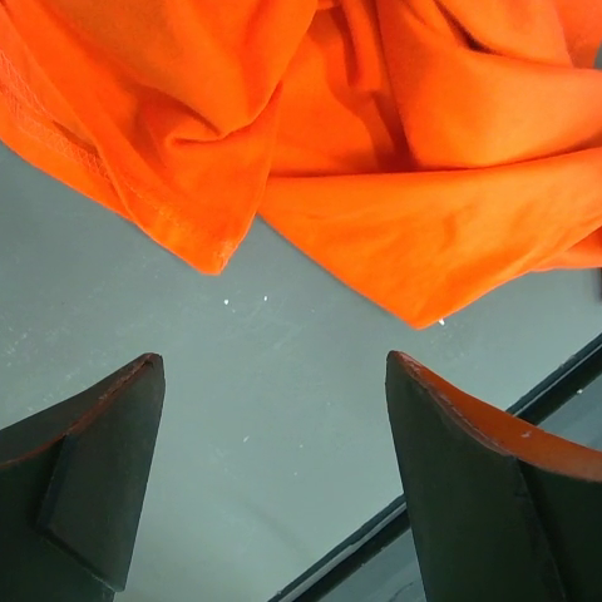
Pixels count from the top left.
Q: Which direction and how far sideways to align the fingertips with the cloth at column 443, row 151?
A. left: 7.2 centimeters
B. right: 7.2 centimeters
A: B
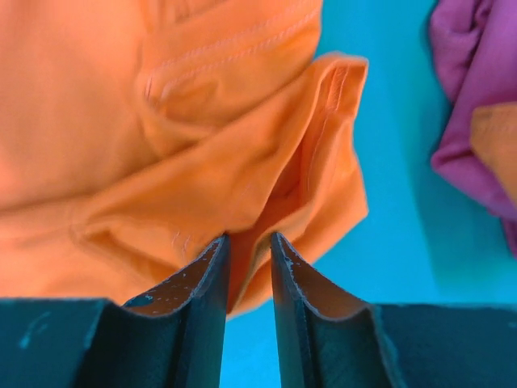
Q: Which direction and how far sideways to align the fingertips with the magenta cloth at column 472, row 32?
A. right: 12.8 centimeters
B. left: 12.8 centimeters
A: A
